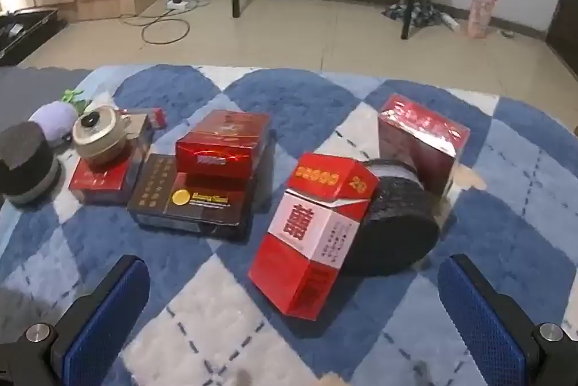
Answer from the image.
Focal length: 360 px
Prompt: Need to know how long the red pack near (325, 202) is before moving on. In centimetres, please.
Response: I'd say 10.3 centimetres.

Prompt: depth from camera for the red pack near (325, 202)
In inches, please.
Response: 8.4 inches.

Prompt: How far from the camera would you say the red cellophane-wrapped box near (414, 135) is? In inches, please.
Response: Maybe 9.3 inches.

